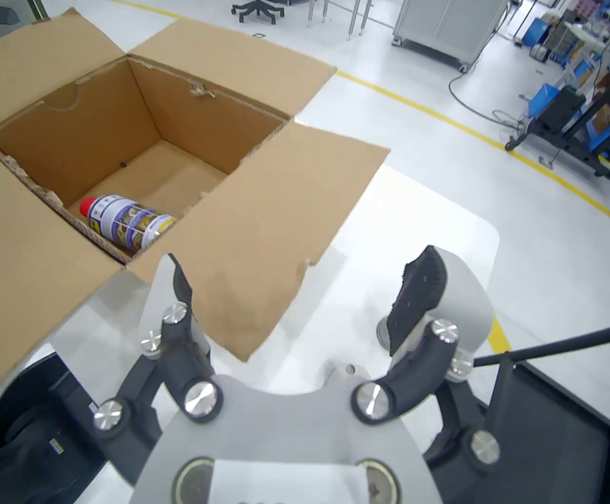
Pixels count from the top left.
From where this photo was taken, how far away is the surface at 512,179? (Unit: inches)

Roughly 61.0 inches

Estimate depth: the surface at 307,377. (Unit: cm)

Roughly 28.2 centimeters

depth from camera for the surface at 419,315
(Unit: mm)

Roughly 82 millimeters

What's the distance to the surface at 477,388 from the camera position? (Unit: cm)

Roughly 85.0 centimeters

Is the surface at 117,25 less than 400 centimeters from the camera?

Yep

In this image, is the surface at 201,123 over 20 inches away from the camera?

Nope

